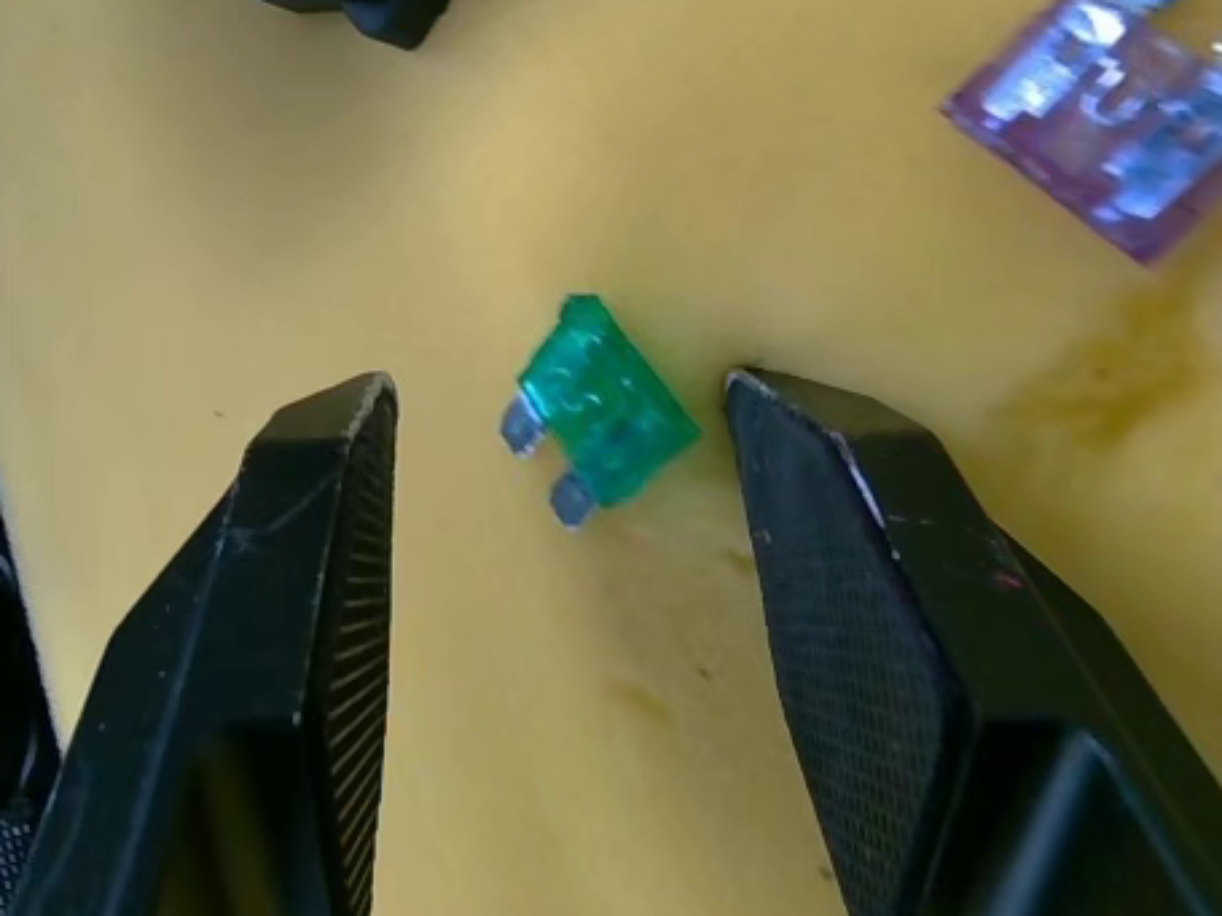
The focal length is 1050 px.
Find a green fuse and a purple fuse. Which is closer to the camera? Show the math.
Green fuse: pixel (600, 401), depth ≈ 10.3 cm
Purple fuse: pixel (1142, 111), depth ≈ 7.4 cm
Comparison: 7.4 < 10.3
Answer: purple fuse
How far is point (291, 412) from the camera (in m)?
0.09
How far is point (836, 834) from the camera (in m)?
0.08
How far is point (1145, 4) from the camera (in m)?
0.08
